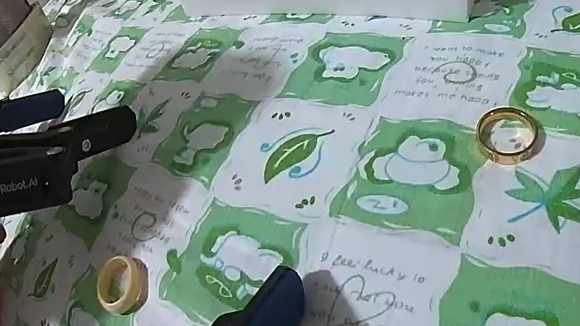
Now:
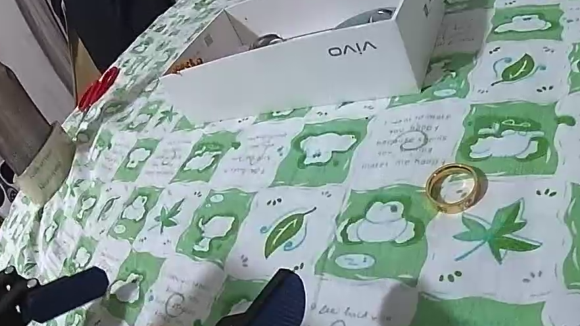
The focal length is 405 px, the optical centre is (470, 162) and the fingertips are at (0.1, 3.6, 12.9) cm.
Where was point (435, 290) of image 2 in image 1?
[481, 253]
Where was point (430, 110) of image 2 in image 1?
[480, 44]
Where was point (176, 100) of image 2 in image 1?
out of view
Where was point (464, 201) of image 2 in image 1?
[519, 153]
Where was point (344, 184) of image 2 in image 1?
[372, 108]
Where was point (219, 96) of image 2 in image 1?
out of view
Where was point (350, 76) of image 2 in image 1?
out of view
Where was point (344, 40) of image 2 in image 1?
out of view
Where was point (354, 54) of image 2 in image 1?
out of view
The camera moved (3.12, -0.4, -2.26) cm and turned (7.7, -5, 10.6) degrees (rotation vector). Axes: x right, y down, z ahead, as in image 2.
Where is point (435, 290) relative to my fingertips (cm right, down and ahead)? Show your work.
In image 1: (481, 253)
Lens distortion: small
With the camera's turn undone = (481, 253) rotated by (-7.7, 5, -10.6) degrees = (540, 306)
Parallax in x = 540 - 435 = 105 px
Pixels from centre = 540 - 470 = 70 px
Depth = (focal length * move right - pixels from centre * move ahead) / parallax = (405 * 3.12 - 70 * (-2.26)) / 105 = (1263.6 - (-158.2)) / 105 = 1421.8 / 105 = 13.5 cm
Right of the camera = (x - centre x) * depth / focal length = (435 - 470) * 13.5 / 405 = -1.2 cm
Down from the camera = (y - centre y) * depth / focal length = (290 - 162) * 13.5 / 405 = 4.3 cm
Offset = (right, down, depth) - fingertips = (-1.2, 4.3, 13.5) - (0.1, 3.6, 12.9) = (-1.3, 0.7, 0.6) cm
Between the fingers? yes
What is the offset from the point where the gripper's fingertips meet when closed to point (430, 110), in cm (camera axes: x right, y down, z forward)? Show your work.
In image 1: (480, 44)
Lens distortion: small
With the camera's turn undone = (480, 44) rotated by (-7.7, 5, -10.6) degrees = (498, 98)
Parallax in x = 498 - 430 = 68 px
Pixels from centre = 498 - 470 = 28 px
Depth = (focal length * move right - pixels from centre * move ahead) / parallax = (405 * 3.12 - 28 * (-2.26)) / 68 = (1263.6 - (-63.28)) / 68 = 1326.88 / 68 = 19.5 cm
Right of the camera = (x - centre x) * depth / focal length = (430 - 470) * 19.5 / 405 = -1.9 cm
Down from the camera = (y - centre y) * depth / focal length = (110 - 162) * 19.5 / 405 = -2.5 cm
Offset = (right, down, depth) - fingertips = (-1.9, -2.5, 19.5) - (0.1, 3.6, 12.9) = (-2.0, -6.1, 6.6) cm
Between the fingers? no
